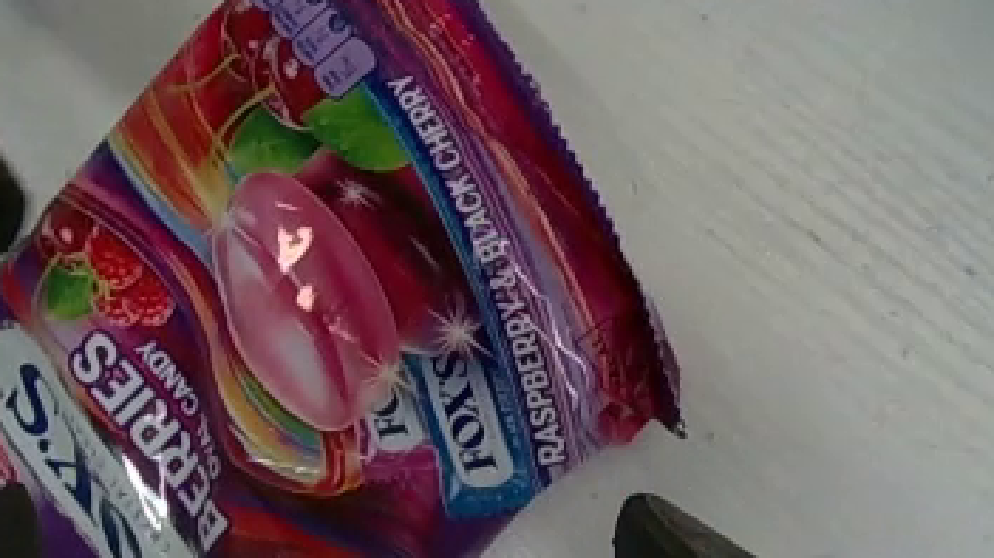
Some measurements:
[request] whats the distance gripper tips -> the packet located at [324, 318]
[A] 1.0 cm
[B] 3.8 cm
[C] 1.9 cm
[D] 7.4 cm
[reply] D
